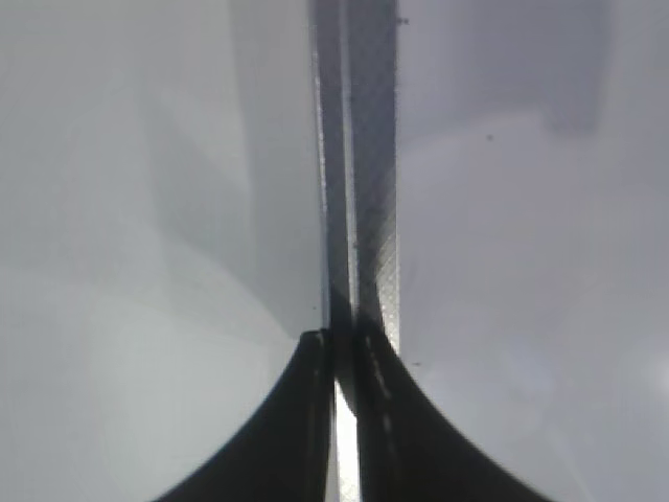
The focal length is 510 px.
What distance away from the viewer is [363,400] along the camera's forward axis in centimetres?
9.3

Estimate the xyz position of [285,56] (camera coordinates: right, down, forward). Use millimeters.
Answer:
(-10, -36, 104)

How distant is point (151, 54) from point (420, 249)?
0.230 ft

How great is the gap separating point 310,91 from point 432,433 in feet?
0.225

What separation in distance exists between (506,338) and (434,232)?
0.034m

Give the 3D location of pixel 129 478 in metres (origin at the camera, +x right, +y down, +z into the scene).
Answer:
(-0.054, 0.064, 0.136)

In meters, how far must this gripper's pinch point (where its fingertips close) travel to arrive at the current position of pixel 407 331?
0.020

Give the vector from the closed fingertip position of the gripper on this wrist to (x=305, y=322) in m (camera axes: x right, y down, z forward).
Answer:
(-0.010, -0.014, 0.004)

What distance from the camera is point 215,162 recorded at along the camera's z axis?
0.361 ft

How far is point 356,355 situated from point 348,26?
66 mm

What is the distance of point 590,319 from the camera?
126 mm

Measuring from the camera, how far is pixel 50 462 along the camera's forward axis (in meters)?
0.133

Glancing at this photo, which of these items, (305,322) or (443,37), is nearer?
(443,37)

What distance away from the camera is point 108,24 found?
101mm

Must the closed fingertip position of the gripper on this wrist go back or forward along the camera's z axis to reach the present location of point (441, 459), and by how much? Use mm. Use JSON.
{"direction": "back", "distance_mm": 50}

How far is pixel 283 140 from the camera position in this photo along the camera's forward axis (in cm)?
10.9

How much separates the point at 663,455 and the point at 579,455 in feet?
0.075

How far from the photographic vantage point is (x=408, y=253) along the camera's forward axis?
118mm

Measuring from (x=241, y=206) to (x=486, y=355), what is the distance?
0.230 feet

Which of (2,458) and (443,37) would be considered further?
(2,458)

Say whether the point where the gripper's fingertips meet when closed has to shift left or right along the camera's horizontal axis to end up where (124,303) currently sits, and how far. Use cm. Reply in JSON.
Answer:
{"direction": "left", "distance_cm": 5.1}

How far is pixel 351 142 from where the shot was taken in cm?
11.0

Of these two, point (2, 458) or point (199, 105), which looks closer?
point (199, 105)

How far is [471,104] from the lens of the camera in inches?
4.24

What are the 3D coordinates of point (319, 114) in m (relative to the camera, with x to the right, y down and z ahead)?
(-0.003, -0.025, 0.108)
